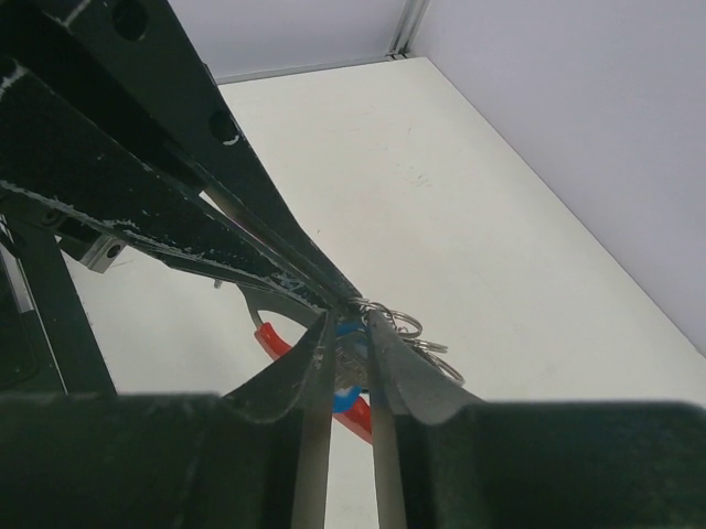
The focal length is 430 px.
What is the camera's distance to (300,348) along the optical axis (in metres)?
0.11

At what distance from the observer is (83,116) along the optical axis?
0.09 m

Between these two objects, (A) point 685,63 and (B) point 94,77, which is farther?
(A) point 685,63

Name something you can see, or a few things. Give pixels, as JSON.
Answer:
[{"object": "springy keyring", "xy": [407, 325]}]

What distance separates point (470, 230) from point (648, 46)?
0.32 meters

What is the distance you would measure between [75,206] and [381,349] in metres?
0.08

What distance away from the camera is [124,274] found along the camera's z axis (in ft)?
1.47

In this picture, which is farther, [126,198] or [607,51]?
[607,51]

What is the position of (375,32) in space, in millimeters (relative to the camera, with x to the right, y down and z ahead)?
(41, -456, 820)

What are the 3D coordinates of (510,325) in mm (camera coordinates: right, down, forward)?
(201, 72, 554)

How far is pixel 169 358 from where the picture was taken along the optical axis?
417 mm

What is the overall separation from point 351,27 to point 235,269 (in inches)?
30.87

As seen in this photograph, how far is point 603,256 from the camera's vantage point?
67.7 cm

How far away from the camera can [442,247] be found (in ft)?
1.95

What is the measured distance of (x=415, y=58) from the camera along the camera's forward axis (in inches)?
33.01

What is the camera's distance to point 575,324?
23.03 inches

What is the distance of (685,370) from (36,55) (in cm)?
75.6

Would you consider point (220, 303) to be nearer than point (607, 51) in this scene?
Yes
